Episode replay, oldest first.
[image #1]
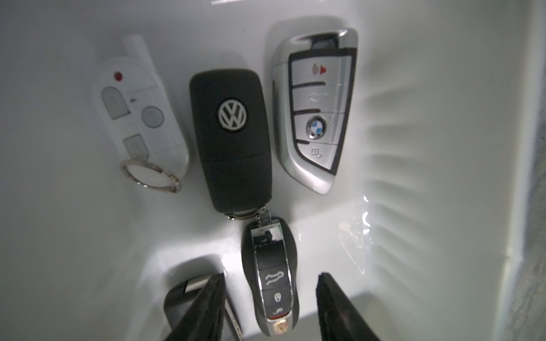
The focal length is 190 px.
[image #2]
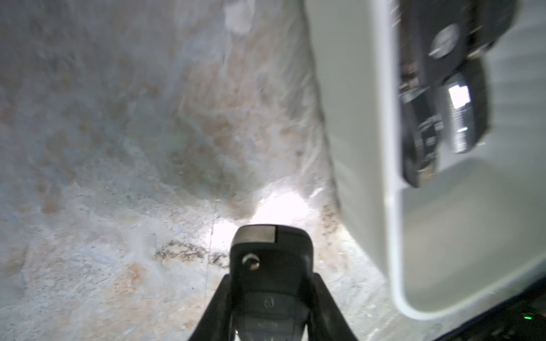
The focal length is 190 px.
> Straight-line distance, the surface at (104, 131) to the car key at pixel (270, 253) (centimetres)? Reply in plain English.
I get 9.9 centimeters.
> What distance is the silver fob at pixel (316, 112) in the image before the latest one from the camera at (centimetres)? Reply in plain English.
The camera is 9.4 centimeters from the silver fob at pixel (316, 112) in the image before the latest one.
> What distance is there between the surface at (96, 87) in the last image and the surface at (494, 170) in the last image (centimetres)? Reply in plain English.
The distance is about 28.7 centimeters.
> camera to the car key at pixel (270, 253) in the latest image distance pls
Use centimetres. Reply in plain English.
The car key at pixel (270, 253) in the latest image sits about 7.2 centimeters away.
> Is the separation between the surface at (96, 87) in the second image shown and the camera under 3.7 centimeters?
No.
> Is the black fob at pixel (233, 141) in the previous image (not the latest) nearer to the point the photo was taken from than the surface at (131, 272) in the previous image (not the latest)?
Yes.
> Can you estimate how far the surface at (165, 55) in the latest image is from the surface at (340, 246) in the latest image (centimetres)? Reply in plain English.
Just about 16.9 centimeters.
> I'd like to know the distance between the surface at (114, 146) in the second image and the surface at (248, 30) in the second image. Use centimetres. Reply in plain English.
8.9 centimeters
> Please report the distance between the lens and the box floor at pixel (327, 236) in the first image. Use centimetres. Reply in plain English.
Depth: 12.6 centimeters.
